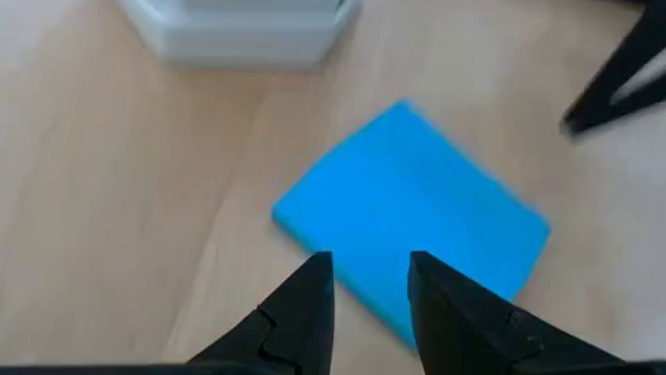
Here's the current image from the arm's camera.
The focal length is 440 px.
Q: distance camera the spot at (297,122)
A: The spot at (297,122) has a depth from the camera of 0.173 metres.
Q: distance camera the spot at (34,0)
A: The spot at (34,0) has a depth from the camera of 0.188 metres.
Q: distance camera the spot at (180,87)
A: The spot at (180,87) has a depth from the camera of 0.174 metres.
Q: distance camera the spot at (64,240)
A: The spot at (64,240) has a depth from the camera of 0.130 metres.
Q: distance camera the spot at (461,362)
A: The spot at (461,362) has a depth from the camera of 0.073 metres.
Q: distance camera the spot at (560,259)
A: The spot at (560,259) has a depth from the camera of 0.157 metres.
